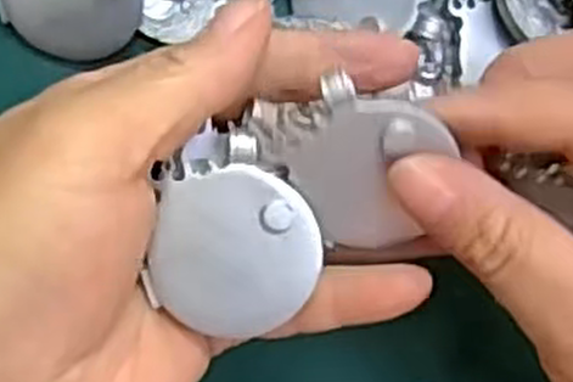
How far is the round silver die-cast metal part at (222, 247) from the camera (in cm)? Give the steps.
Endpoints: (229, 133), (229, 343)
True span: about 4.8 cm
Span in the image = 343 - 133 = 210 px
Focal length: about 970 px
Distance = focal length * true span / span in the image = 970 * 4.8 / 210 = 22.2 cm
